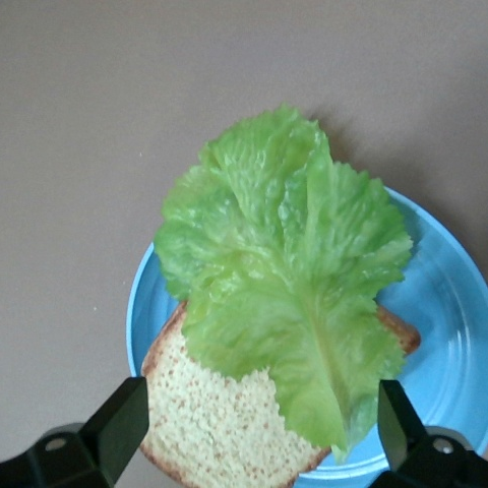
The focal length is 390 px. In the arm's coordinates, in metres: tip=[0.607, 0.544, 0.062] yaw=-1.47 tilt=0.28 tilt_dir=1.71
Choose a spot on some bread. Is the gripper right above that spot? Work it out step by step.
Bread: at (217, 434)
Spot straight below the gripper: (267, 388)
Offset right in the picture ~ -0.033 m
Offset up in the picture ~ -0.036 m
Picture right, in the arm's axes = (cos(yaw), sin(yaw)) = (cos(-1.47), sin(-1.47)) = (0.101, -0.995)
Picture up, in the arm's axes = (-sin(yaw), cos(yaw)) = (0.995, 0.101)
Move = offset right * picture right + offset up * picture up = -0.033 * (0.101, -0.995) + (-0.036) * (0.995, 0.101) = (-0.039, 0.029) m
Goal = tip + move = (0.607, 0.544) + (-0.039, 0.029) = (0.568, 0.573) m
Length of the move = sqrt((-0.039)**2 + 0.029**2) = 0.049 m
Lined up (within 0.02 m)? 0.049 >= 0.02, so no
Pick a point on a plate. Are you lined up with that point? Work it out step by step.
Plate: at (451, 378)
Spot straight below the gripper: (267, 388)
Offset right in the picture ~ 0.080 m
Offset up in the picture ~ -0.015 m, after correcting for the viewing angle (in raw pixels, the point is above the landing spot)
Picture right, in the arm's axes = (cos(yaw), sin(yaw)) = (cos(-1.47), sin(-1.47)) = (0.101, -0.995)
Picture up, in the arm's axes = (-sin(yaw), cos(yaw)) = (0.995, 0.101)
Move = offset right * picture right + offset up * picture up = 0.080 * (0.101, -0.995) + (-0.015) * (0.995, 0.101) = (-0.007, -0.081) m
Goal = tip + move = (0.607, 0.544) + (-0.007, -0.081) = (0.600, 0.463) m
Length of the move = sqrt((-0.007)**2 + (-0.081)**2) = 0.081 m
Lined up (within 0.02 m)? 0.081 >= 0.02, so no
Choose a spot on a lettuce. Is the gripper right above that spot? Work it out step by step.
Lettuce: at (281, 241)
Spot straight below the gripper: (267, 388)
Offset right in the picture ~ 0.007 m
Offset up in the picture ~ 0.063 m
Picture right, in the arm's axes = (cos(yaw), sin(yaw)) = (cos(-1.47), sin(-1.47)) = (0.101, -0.995)
Picture up, in the arm's axes = (-sin(yaw), cos(yaw)) = (0.995, 0.101)
Move = offset right * picture right + offset up * picture up = 0.007 * (0.101, -0.995) + 0.063 * (0.995, 0.101) = (0.063, -0.001) m
Goal = tip + move = (0.607, 0.544) + (0.063, -0.001) = (0.670, 0.543) m
Length of the move = sqrt(0.063**2 + (-0.001)**2) = 0.063 m
Lined up (within 0.02 m)? 0.063 >= 0.02, so no
